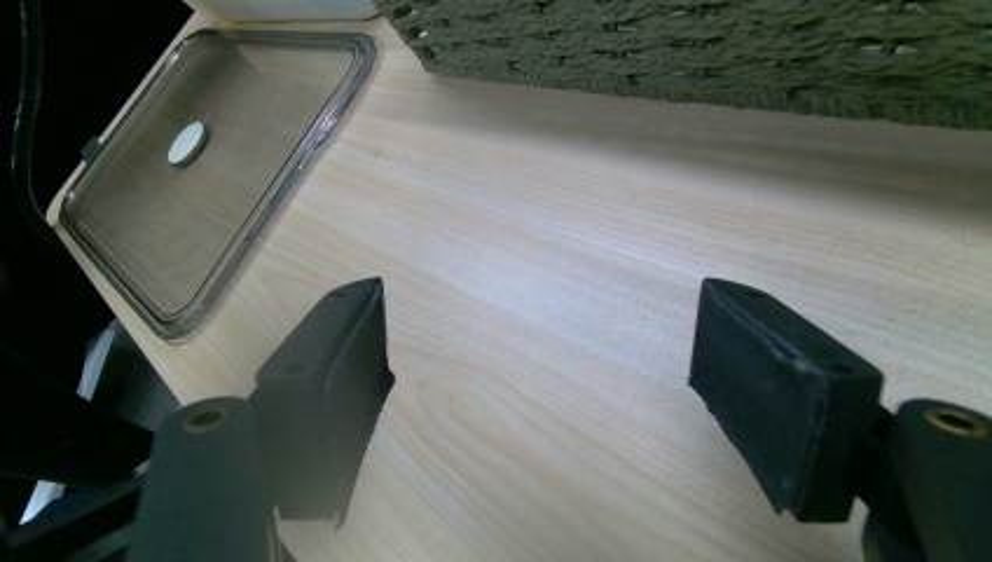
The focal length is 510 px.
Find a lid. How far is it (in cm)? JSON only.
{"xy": [221, 176], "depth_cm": 31.8}
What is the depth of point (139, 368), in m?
1.327
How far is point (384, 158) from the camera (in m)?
0.243
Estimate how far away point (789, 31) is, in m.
0.128
